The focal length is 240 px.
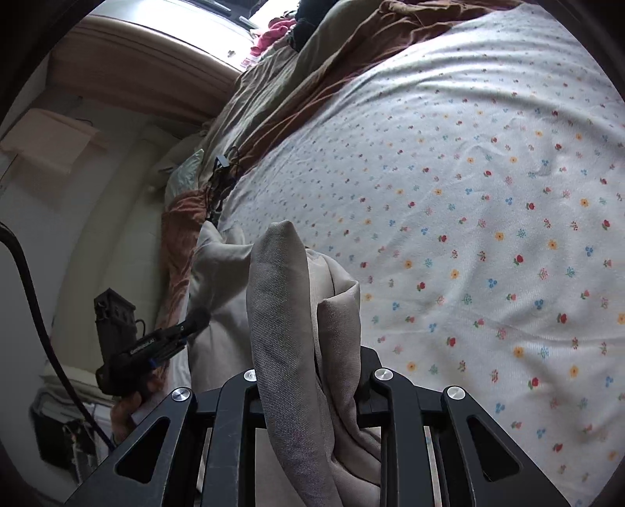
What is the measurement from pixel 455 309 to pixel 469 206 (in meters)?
0.087

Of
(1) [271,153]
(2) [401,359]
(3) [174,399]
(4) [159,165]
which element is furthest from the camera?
(4) [159,165]

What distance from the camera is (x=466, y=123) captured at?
181mm

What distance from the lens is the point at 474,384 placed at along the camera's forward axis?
11.2 centimetres

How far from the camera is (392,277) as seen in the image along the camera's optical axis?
19.4 cm

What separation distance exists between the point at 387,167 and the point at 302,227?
0.145 meters

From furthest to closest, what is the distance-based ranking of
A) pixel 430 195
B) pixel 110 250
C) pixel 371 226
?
pixel 110 250
pixel 371 226
pixel 430 195

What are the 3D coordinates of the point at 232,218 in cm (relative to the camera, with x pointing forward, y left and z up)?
(63.2, 23.1, 13.8)

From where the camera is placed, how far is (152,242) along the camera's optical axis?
3.538ft

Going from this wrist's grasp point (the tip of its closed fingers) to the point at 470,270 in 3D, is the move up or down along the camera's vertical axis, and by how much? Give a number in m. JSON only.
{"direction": "up", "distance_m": 0.035}

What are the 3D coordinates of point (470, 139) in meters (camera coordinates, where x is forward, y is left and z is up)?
(0.175, -0.152, 0.127)

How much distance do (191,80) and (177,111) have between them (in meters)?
0.269

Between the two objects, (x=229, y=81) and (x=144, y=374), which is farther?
(x=229, y=81)

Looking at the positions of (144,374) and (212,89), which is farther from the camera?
(212,89)

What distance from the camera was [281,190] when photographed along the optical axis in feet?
1.450

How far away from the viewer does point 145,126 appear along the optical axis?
117.7cm

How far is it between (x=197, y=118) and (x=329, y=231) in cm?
152.8

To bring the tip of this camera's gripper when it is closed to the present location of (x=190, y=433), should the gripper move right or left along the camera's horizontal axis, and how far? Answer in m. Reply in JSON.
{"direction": "left", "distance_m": 0.039}

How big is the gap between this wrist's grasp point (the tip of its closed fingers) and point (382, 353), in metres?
0.071

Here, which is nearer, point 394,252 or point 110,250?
point 394,252

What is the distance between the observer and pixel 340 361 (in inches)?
3.34

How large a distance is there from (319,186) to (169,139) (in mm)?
1605

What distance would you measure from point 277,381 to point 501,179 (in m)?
0.210

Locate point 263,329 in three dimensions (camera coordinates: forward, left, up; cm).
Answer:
(7.4, 1.7, -2.0)

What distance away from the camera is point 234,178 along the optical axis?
2.419 ft

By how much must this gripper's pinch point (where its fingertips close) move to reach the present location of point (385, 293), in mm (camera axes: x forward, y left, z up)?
(64, -57, 15)

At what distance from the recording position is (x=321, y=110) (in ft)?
1.450
